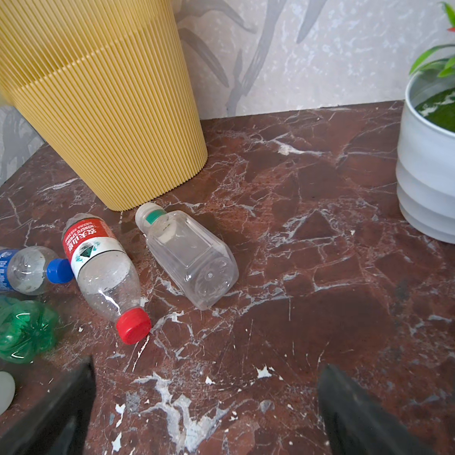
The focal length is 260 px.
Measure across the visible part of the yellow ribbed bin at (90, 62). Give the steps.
Actual size ≈ 20.1 cm
Edge pixels: (22, 114), (187, 72)
Size in pixels = sqrt((187 - 22)^2 + (114 - 72)^2) = 170 px
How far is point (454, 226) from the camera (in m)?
0.216
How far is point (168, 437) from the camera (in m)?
0.217
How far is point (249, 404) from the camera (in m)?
0.213
